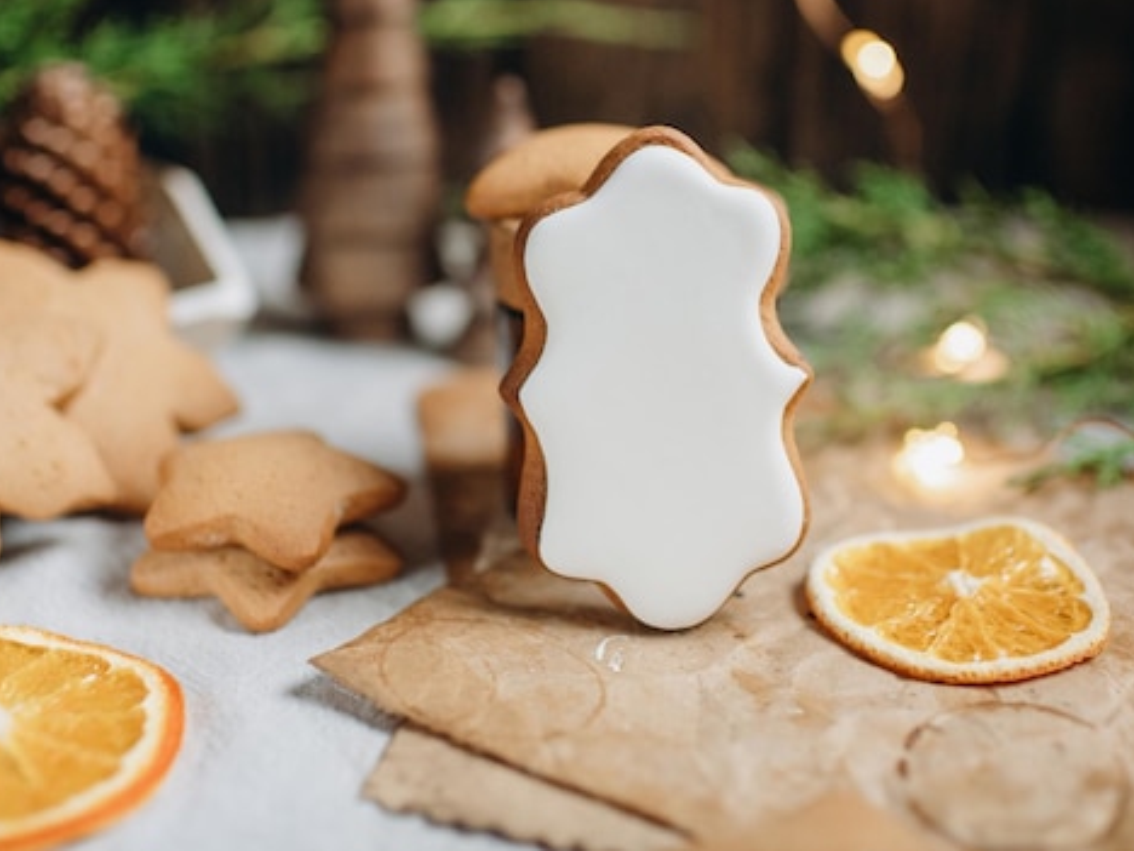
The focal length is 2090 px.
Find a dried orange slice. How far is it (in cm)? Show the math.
Pixel: (963, 602)
Edge pixels: (805, 592), (1108, 609)
Apparent span = √((1108 - 805)² + (609 - 592)²) = 303 px
Actual span ≈ 6.5 cm
Depth = focal length · actual span / apparent span = 2090 · 6.5 / 303 = 44.8 cm
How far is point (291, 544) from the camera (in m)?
0.455
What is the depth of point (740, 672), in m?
0.433
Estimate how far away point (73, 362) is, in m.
0.494
